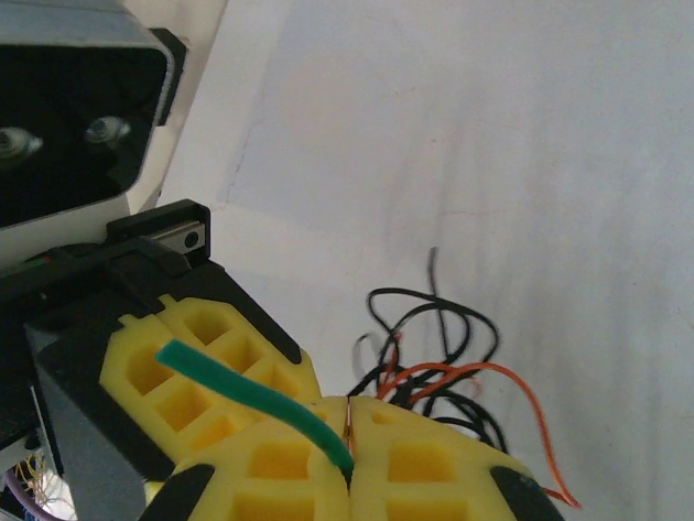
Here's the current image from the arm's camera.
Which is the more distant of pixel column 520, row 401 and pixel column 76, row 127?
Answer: pixel column 520, row 401
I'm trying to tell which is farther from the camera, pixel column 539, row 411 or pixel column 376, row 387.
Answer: pixel column 376, row 387
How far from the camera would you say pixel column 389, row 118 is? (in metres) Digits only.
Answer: 0.272
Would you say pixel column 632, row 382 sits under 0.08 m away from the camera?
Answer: nope
